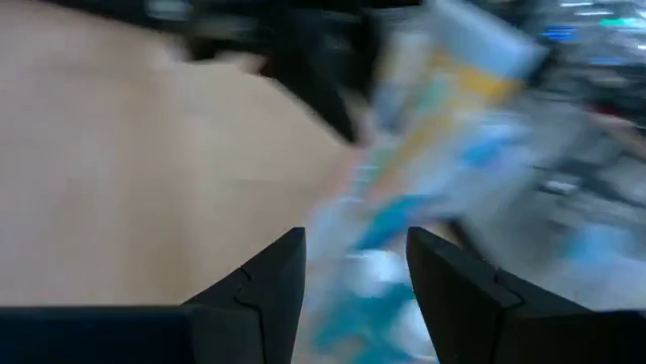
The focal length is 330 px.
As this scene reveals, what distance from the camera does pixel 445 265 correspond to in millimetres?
78

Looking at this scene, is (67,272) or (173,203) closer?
(67,272)

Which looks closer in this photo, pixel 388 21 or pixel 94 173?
pixel 388 21

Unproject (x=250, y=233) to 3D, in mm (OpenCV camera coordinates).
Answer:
(-62, 42, 276)

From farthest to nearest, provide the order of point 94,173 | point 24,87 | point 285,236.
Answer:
1. point 24,87
2. point 94,173
3. point 285,236

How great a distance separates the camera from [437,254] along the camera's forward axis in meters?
0.08

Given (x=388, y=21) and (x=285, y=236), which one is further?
(x=388, y=21)

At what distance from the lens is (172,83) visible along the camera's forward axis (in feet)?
1.25

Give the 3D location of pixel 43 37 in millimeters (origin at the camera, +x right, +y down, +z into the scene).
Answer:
(-303, -157, 348)

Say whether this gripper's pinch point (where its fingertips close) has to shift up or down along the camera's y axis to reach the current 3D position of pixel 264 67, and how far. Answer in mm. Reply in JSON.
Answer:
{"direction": "up", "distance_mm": 86}

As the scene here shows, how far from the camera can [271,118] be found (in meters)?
0.41

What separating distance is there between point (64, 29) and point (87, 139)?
194 mm

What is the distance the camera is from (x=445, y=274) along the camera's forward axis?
7.9cm

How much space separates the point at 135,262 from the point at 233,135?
0.574 feet

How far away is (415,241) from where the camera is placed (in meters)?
0.10

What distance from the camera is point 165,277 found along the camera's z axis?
0.22 meters

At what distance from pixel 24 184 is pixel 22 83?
0.13 m

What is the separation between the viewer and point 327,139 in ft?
1.41

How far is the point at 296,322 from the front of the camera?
3.50 inches

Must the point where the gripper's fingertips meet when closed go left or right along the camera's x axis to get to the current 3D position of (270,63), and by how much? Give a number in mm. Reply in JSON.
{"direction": "left", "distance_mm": 42}

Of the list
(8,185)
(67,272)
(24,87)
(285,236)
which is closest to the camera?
(285,236)

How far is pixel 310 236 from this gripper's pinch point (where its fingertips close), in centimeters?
16.0

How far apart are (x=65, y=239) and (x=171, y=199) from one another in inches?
2.95

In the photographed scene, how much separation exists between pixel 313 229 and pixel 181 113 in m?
0.20

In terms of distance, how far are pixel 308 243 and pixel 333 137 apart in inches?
8.08

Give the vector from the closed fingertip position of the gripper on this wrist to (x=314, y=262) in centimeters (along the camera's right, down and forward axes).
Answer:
(-1.9, 4.5, 15.4)

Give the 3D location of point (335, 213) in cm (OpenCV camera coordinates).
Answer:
(0.9, 2.4, 25.5)
